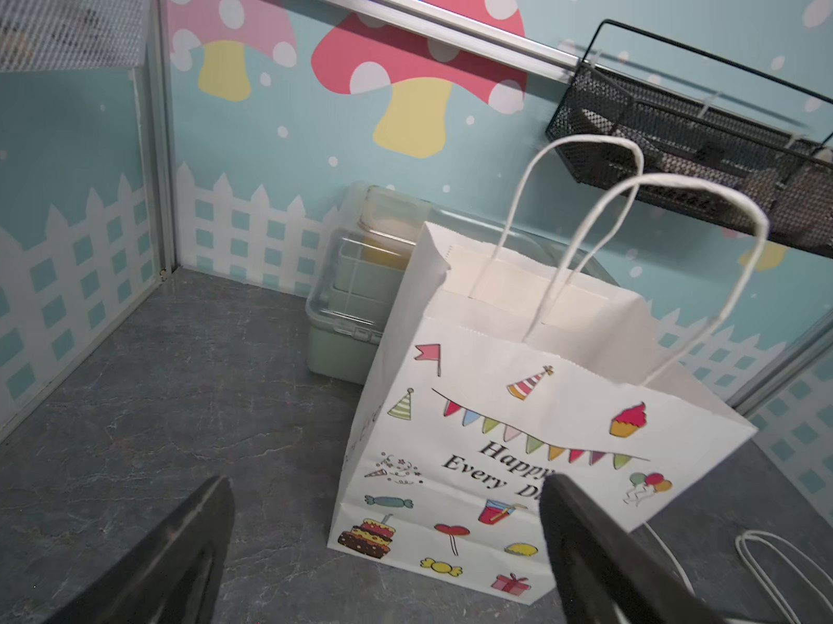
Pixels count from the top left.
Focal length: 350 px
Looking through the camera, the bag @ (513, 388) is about 19.9 cm away.
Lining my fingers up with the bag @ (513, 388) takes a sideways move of 7.5 cm to the right.
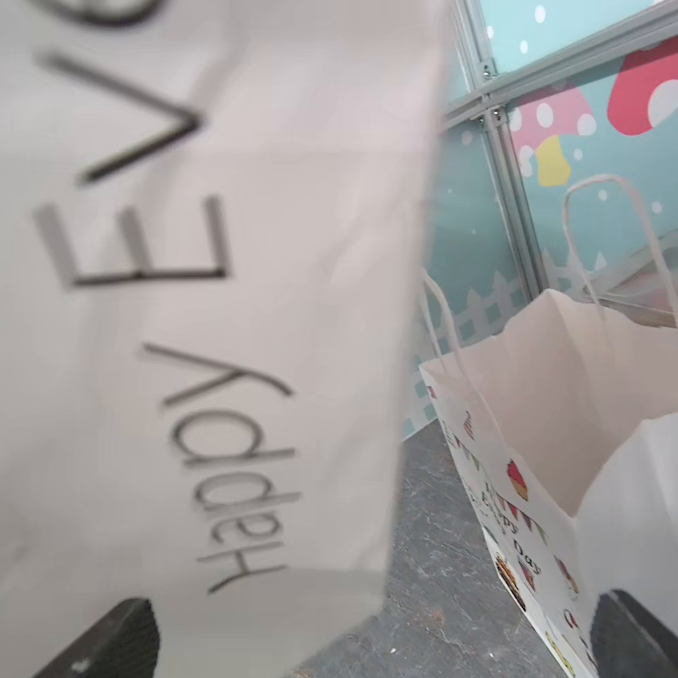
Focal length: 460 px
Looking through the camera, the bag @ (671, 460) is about 24.4 cm away.
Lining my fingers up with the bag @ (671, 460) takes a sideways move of 15.8 cm to the right.
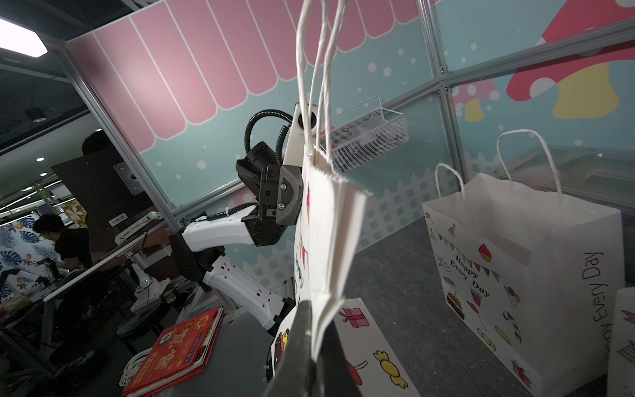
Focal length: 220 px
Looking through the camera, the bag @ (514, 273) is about 28.5 cm away.
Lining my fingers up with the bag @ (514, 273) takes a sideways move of 25.8 cm to the right.
